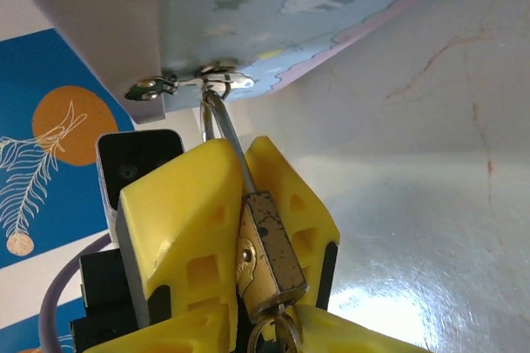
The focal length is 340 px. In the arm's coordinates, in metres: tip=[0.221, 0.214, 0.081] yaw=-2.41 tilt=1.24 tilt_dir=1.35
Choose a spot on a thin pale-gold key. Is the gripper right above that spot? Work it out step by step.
Thin pale-gold key: pixel (280, 309)
Where the gripper would land: (471, 226)
Offset right in the image ≈ 0.001 m
Offset up in the image ≈ 0.012 m (measured in the arm's xy plane; from this camera angle, the point appears below the landing spot)
Image right, in the arm's axes = (cos(yaw), sin(yaw)) = (cos(-2.41), sin(-2.41)) = (-0.744, -0.668)
Image up, in the arm's axes = (-sin(yaw), cos(yaw)) = (0.668, -0.744)
Move = offset right × image right + offset up × image up = 0.001 × (-0.744, -0.668) + 0.012 × (0.668, -0.744) = (0.007, -0.010) m
Goal = tip + move = (0.221, 0.214) + (0.007, -0.010) = (0.228, 0.204) m
Distance to move = √(0.007² + (-0.010)²) = 0.012 m
Lined up (within 0.02 m)? 0.012 < 0.02, so yes
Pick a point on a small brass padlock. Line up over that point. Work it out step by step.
Small brass padlock: pixel (270, 258)
Where the gripper would land: (471, 226)
Offset right in the image ≈ -0.008 m
Offset up in the image ≈ 0.024 m (measured in the arm's xy plane; from this camera angle, the point appears below the landing spot)
Image right, in the arm's axes = (cos(yaw), sin(yaw)) = (cos(-2.41), sin(-2.41)) = (-0.744, -0.668)
Image up, in the arm's axes = (-sin(yaw), cos(yaw)) = (0.668, -0.744)
Move = offset right × image right + offset up × image up = -0.008 × (-0.744, -0.668) + 0.024 × (0.668, -0.744) = (0.022, -0.013) m
Goal = tip + move = (0.221, 0.214) + (0.022, -0.013) = (0.243, 0.201) m
Distance to move = √(0.022² + (-0.013)²) = 0.026 m
Lined up before moving (within 0.02 m)? 0.026 ≥ 0.02, so no
